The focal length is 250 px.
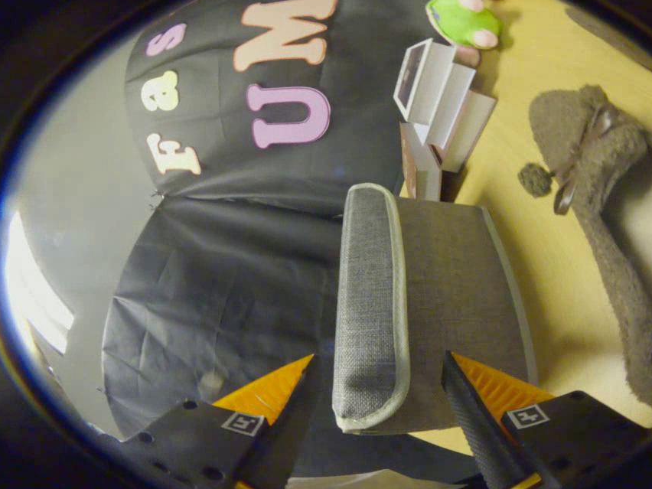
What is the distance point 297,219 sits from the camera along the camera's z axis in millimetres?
1050

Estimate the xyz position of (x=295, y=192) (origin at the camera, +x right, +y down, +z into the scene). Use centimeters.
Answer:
(-13.4, -25.1, 104.4)

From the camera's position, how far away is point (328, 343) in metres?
0.802

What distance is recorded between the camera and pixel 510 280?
0.204 m

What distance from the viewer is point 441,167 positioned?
1.156 ft

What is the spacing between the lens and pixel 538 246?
18.6cm

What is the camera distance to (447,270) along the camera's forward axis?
0.682ft

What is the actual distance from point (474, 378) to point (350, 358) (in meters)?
0.079

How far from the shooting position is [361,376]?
0.442ft

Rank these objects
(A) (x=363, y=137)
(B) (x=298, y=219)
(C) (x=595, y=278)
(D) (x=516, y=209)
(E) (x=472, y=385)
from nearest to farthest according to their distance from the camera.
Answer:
(E) (x=472, y=385)
(C) (x=595, y=278)
(D) (x=516, y=209)
(A) (x=363, y=137)
(B) (x=298, y=219)

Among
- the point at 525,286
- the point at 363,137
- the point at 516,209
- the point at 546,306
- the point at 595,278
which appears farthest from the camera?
the point at 363,137

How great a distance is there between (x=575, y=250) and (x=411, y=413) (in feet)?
0.673

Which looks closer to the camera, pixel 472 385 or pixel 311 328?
pixel 472 385

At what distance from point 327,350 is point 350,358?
72.1 cm

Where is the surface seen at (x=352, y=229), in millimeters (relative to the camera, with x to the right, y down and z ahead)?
(22, -14, 214)

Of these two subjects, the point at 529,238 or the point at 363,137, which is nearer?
the point at 529,238

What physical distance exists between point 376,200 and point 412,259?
0.074m

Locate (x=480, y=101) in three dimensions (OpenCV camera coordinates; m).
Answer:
(0.194, -0.237, 0.243)

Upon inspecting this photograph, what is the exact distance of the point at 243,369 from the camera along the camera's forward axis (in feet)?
2.466

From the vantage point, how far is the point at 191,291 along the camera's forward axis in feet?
3.045

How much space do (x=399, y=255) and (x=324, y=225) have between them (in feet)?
2.782

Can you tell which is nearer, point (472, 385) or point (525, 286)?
point (472, 385)

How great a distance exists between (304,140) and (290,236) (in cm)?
43.8
